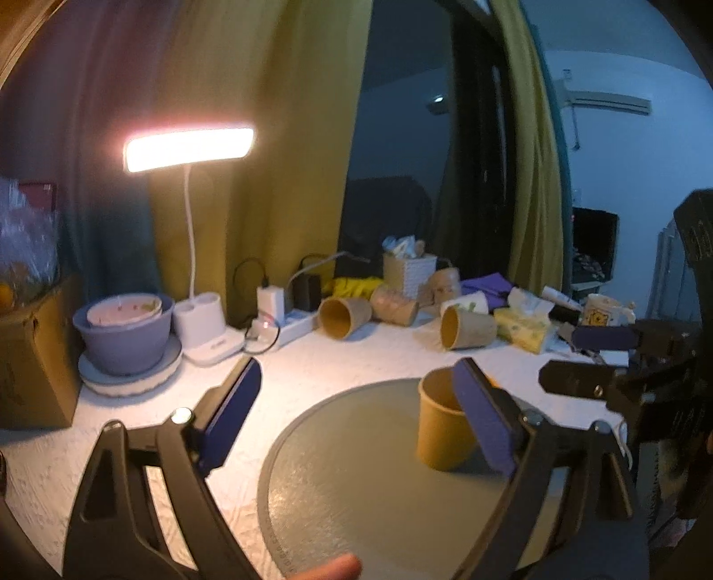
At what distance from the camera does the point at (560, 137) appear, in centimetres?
87.8 cm
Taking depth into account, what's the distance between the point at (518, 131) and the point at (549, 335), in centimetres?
99.9 cm
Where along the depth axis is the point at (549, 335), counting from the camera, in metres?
0.386 m
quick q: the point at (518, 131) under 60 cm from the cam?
No
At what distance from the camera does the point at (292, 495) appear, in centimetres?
16.7 cm
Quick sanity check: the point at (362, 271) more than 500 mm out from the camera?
Yes
